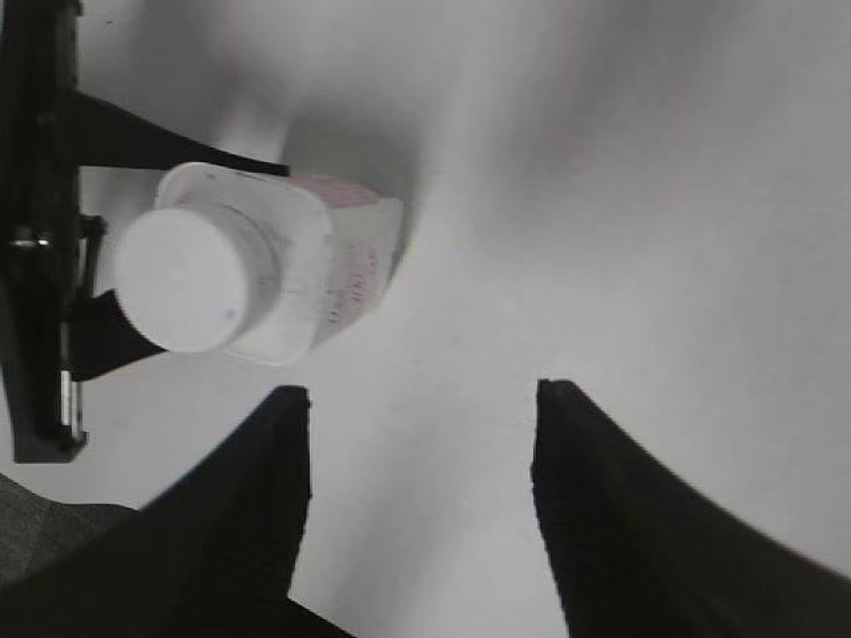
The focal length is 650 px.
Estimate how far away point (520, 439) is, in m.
0.29
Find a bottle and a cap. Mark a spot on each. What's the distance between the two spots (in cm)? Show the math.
Bottle: at (326, 273), depth ≈ 19.6 cm
Cap: at (184, 275), depth ≈ 17.0 cm
Gap across the image ≈ 3.3 cm
Depth gap = 19.6 - 17.0 = 2.6 cm
Straight-line distance = √(gap across the image² + depth gap²) = √(3.3² + 2.6²) = 4.2 cm
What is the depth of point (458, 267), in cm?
28.1
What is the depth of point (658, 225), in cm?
25.8
